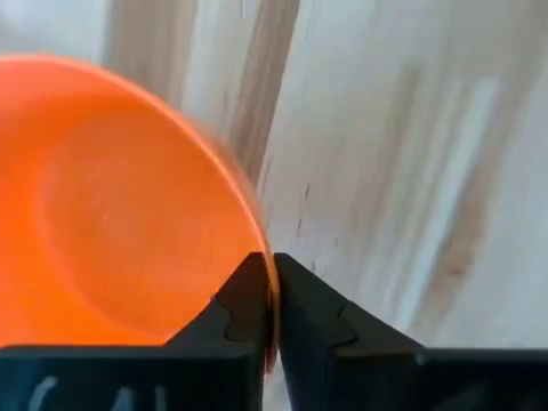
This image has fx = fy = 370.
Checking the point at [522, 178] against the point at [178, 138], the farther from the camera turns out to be the point at [522, 178].
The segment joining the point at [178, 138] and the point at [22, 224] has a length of 2.7 inches.
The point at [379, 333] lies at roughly 2.5 inches from the camera.
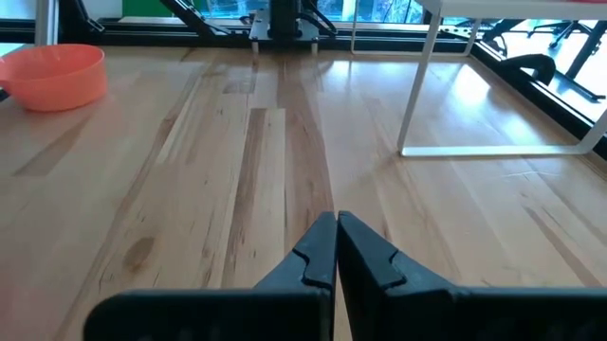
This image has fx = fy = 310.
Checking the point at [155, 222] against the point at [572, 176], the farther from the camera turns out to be the point at [572, 176].
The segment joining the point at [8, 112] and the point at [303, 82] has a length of 14.7 inches.
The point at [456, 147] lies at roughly 13.9 inches from the camera.
